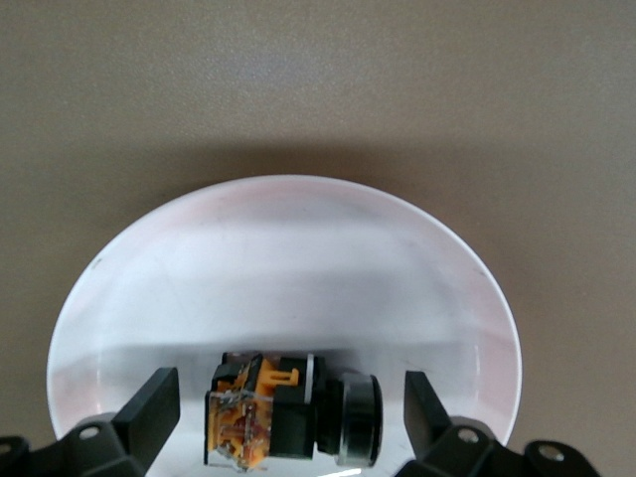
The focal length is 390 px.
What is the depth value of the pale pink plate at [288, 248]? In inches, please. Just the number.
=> 5.9
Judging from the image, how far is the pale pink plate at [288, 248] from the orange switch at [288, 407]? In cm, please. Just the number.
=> 5.9
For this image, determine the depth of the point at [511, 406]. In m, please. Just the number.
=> 0.164
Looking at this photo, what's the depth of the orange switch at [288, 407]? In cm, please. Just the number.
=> 14.0
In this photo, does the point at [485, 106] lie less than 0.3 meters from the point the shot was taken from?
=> Yes
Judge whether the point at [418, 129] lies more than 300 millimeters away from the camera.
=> No
